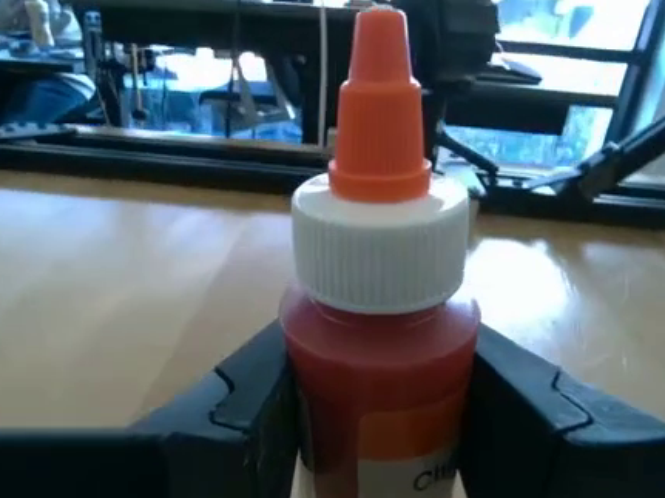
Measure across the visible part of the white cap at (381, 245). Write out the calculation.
Actual size ≈ 2.5 cm
Edge pixels: (294, 243), (465, 247)
Apparent size = √((465 − 294)² + (247 − 243)²) = 171 px
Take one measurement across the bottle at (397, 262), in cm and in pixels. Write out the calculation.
Actual size ≈ 2.5 cm
Edge pixels: (297, 262), (463, 262)
Apparent size = 463 − 297 = 166 px
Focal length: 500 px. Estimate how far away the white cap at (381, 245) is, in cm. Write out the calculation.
Depth = focal length × actual size ÷ apparent size = 500 × 2.5 ÷ 171 = 7.3 cm
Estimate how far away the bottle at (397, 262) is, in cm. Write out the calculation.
Depth = focal length × actual size ÷ apparent size = 500 × 2.5 ÷ 166 = 7.5 cm
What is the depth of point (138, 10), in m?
0.67
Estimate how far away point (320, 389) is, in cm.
7.6
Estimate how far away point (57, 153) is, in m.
0.41
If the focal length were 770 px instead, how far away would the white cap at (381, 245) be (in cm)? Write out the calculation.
Depth = focal length × actual size ÷ apparent size = 770 × 2.5 ÷ 171 = 11.3 cm
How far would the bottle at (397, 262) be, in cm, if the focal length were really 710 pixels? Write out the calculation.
Depth = focal length × actual size ÷ apparent size = 710 × 2.5 ÷ 166 = 10.7 cm
